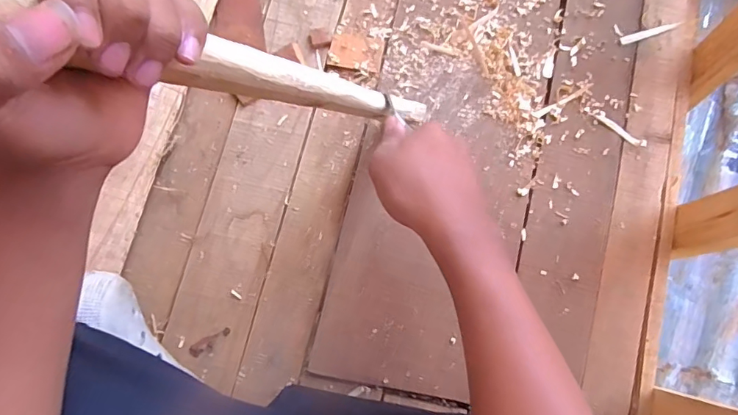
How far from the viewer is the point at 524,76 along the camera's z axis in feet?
1.811

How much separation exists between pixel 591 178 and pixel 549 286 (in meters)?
0.134

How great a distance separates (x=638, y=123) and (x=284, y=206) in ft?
1.375

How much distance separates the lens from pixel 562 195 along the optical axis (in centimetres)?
52.5

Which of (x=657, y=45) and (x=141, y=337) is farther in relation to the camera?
(x=657, y=45)

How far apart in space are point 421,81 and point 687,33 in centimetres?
33.6

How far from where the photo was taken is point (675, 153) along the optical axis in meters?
0.539

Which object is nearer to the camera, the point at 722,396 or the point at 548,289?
the point at 548,289

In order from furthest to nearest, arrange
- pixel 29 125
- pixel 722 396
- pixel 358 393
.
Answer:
1. pixel 722 396
2. pixel 358 393
3. pixel 29 125

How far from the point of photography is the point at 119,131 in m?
0.238

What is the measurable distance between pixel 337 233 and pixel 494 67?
0.267 m

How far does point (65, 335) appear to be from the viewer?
0.270m

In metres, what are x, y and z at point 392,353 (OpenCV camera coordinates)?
(0.025, 0.154, 0.494)

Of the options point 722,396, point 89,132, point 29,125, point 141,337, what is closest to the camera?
point 29,125

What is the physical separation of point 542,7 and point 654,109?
0.183 metres

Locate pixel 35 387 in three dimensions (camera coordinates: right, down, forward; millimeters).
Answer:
(-173, 94, 255)

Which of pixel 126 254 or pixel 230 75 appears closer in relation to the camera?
pixel 230 75

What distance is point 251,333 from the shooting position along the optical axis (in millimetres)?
510

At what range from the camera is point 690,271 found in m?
0.963

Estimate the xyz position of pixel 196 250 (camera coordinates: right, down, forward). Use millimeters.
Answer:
(-187, 47, 529)

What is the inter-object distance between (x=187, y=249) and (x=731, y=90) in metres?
1.106

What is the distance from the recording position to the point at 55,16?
15.7 centimetres

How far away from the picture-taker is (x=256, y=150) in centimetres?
55.2
